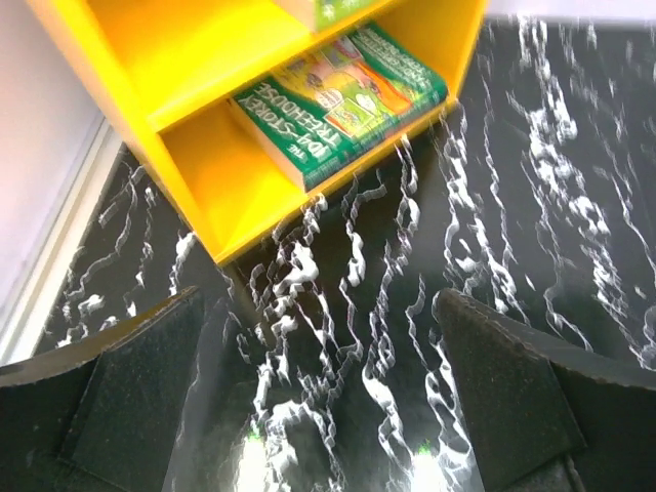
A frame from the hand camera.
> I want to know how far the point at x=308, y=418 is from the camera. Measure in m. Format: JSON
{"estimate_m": 0.334}
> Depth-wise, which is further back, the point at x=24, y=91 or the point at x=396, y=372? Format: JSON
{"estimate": "point at x=24, y=91"}
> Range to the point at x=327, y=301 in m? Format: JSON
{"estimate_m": 0.381}
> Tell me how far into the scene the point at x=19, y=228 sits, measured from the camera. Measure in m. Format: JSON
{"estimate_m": 0.422}
